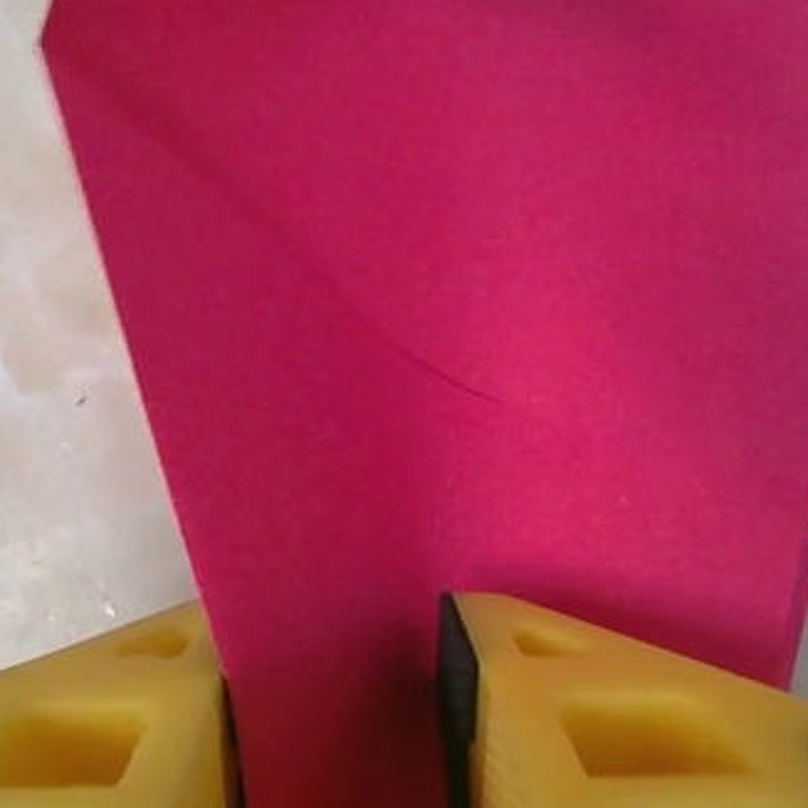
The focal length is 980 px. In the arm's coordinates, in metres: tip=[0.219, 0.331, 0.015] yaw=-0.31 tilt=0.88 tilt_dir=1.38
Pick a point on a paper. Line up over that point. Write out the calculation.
Paper: pixel (549, 216)
Going straight down, the gripper lands at: (356, 642)
Offset right in the picture ≈ 0.022 m
Offset up in the picture ≈ 0.045 m
Picture right, in the arm's axes = (cos(yaw), sin(yaw)) = (cos(-0.31), sin(-0.31)) = (0.952, -0.305)
Picture up, in the arm's axes = (-sin(yaw), cos(yaw)) = (0.305, 0.952)
Move = offset right · picture right + offset up · picture up = 0.022 · (0.952, -0.305) + 0.045 · (0.305, 0.952) = (0.035, 0.036) m
Target = tip + move = (0.219, 0.331) + (0.035, 0.036) = (0.254, 0.367) m
Distance to move = √(0.035² + 0.036²) = 0.050 m
Lined up before the move (within 0.02 m)? 0.050 ≥ 0.02, so no
